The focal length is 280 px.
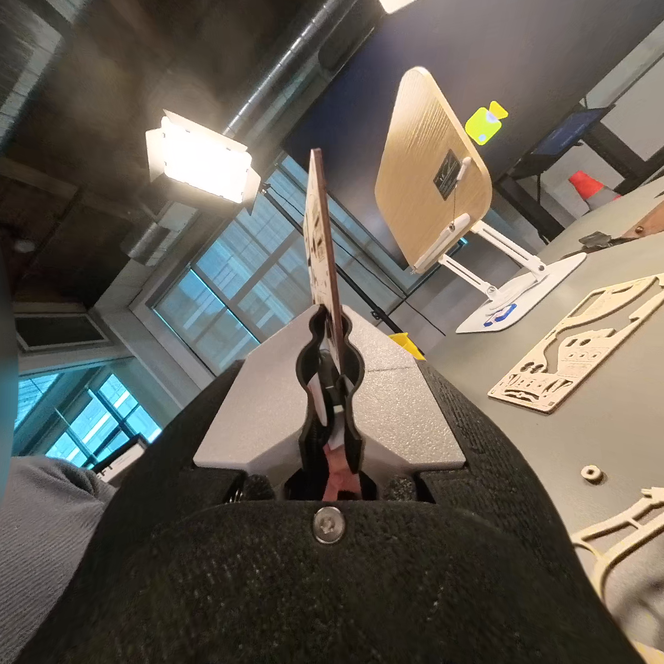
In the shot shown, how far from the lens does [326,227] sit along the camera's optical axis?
115mm

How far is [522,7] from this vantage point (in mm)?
1250

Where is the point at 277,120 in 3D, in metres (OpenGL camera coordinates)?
(-0.537, 2.086, -2.748)

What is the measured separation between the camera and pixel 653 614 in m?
0.099

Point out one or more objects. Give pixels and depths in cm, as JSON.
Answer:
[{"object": "bright light panel", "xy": [201, 168], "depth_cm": 98.1}]

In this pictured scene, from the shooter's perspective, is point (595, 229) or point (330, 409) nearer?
point (330, 409)

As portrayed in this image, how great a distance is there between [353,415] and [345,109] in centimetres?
180.9

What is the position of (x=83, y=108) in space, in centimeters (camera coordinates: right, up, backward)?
(-164.6, 148.0, -184.7)

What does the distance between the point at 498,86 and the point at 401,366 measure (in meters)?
1.830

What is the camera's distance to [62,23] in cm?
124.2

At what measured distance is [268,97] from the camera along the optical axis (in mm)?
2293

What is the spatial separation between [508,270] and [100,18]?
338.9cm

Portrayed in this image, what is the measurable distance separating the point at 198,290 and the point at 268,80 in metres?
2.183

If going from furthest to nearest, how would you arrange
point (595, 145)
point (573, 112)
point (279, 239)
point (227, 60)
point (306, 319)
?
point (279, 239) > point (227, 60) > point (595, 145) > point (573, 112) > point (306, 319)

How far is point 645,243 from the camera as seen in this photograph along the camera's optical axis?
307 mm

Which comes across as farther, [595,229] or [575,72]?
[575,72]

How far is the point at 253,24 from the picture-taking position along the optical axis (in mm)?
2201

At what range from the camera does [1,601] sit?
181 mm
